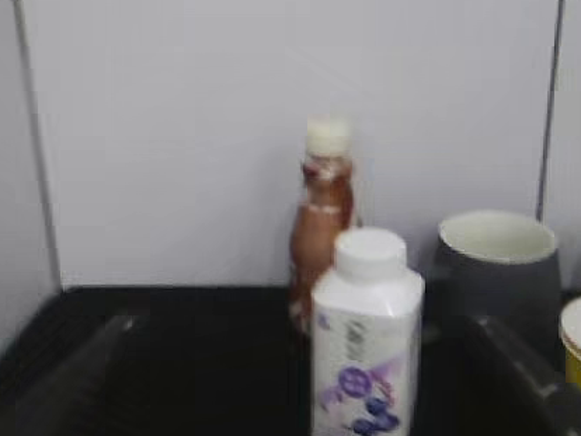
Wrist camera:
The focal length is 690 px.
Prompt: Which sits in front relative to the camera, the small white carton at column 365, row 345 or the brown bottle at column 323, row 222?
Response: the small white carton

Prompt: Which sits in front relative to the camera, the grey mug at column 496, row 267 or the point at column 362, row 323?
Response: the point at column 362, row 323

Prompt: Under 30 inches from the camera, the point at column 479, row 180? Yes or no?
Response: yes

Prompt: Say how far the point at column 479, row 180 is from the small white carton at column 365, row 345. A rough figure will do.
Response: around 10 inches

